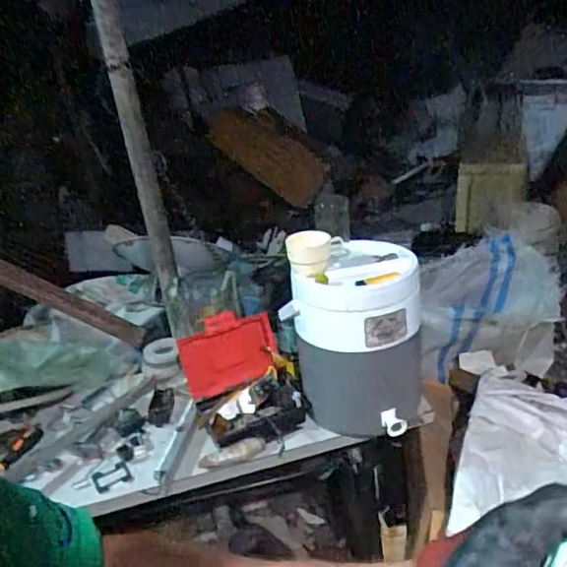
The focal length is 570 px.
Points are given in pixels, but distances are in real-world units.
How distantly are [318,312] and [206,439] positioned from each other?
12.87 inches

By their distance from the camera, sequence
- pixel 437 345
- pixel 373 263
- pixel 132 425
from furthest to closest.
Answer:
pixel 437 345 → pixel 132 425 → pixel 373 263

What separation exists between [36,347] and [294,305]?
1.888ft

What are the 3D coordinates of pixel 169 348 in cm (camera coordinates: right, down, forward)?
(-25.7, 14.8, 128.8)

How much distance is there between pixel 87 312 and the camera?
1261 millimetres

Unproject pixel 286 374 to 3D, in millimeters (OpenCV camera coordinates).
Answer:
(7, 188, 1175)

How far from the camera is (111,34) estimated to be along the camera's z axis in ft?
3.490

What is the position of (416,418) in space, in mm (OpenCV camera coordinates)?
(258, 262, 1103)

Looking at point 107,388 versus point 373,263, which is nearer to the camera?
point 373,263

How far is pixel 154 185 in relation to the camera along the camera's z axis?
3.793 ft

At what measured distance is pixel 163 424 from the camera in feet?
3.720

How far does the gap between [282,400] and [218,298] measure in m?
0.244

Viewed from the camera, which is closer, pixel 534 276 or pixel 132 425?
pixel 132 425

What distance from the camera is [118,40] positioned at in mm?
1072

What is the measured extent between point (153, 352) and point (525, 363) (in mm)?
1012

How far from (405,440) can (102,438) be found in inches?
23.34

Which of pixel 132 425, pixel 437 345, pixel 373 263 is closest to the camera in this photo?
pixel 373 263

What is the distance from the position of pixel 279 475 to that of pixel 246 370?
242 mm

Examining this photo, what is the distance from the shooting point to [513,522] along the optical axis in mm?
281

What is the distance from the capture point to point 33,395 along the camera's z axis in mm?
1133

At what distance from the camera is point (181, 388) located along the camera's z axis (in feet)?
4.006

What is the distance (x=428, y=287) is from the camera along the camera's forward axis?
1.697m

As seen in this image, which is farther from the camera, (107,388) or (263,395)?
(107,388)
